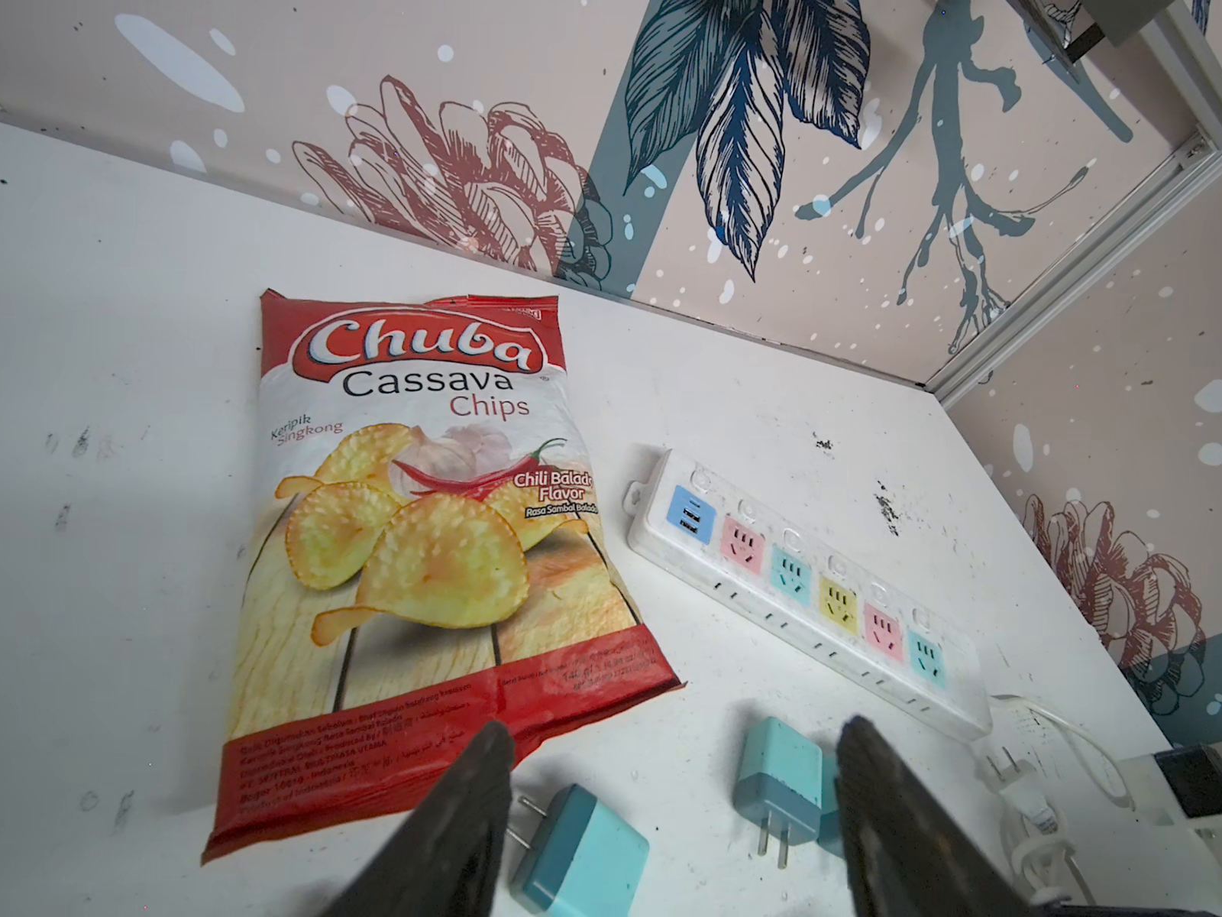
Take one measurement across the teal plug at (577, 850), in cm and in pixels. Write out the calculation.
True span ≈ 5.2 cm
Edge pixels: (528, 850), (648, 850)
Span in the image = 648 - 528 = 120 px
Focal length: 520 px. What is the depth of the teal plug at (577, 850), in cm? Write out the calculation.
Distance = focal length × true span / span in the image = 520 × 5.2 / 120 = 22.5 cm
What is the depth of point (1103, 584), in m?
0.654
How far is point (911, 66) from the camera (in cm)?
48.0
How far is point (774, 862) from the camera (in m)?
0.276
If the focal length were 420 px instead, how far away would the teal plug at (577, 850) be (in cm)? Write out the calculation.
Distance = focal length × true span / span in the image = 420 × 5.2 / 120 = 18.2 cm
